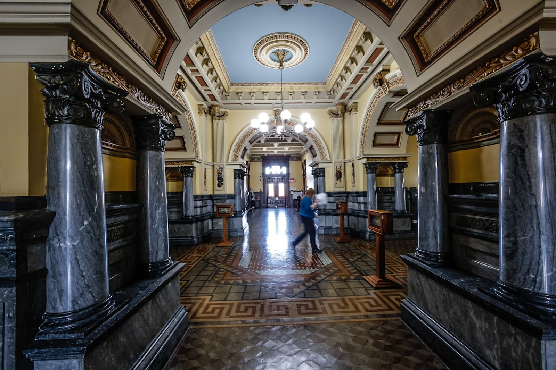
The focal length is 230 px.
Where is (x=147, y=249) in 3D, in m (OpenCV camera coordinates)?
(-1.45, 0.72, 2.56)

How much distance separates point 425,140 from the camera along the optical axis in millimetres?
2746

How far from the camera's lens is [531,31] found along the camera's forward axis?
5.48 feet

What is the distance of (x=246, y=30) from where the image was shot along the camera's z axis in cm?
473

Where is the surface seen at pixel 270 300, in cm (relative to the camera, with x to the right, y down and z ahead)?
(-11, 172, 343)

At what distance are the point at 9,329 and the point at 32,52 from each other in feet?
5.95

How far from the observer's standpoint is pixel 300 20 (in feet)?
14.8

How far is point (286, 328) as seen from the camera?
8.99 ft

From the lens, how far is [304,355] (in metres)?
2.28

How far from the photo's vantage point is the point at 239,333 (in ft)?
8.75

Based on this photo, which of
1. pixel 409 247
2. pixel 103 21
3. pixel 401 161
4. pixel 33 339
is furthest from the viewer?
pixel 401 161

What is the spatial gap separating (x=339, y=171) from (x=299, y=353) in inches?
258

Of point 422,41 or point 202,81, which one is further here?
point 202,81

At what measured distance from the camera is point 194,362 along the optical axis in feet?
7.29

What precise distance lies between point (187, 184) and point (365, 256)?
533 cm

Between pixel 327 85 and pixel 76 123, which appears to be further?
pixel 327 85

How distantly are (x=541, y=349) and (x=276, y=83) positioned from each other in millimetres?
7620

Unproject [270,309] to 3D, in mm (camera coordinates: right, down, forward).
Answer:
(-98, 1715, 3174)

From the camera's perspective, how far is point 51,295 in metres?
1.54

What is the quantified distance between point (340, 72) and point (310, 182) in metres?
8.29

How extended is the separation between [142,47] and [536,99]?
3402 millimetres

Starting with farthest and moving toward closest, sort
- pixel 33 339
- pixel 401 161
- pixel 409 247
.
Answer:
pixel 401 161
pixel 409 247
pixel 33 339
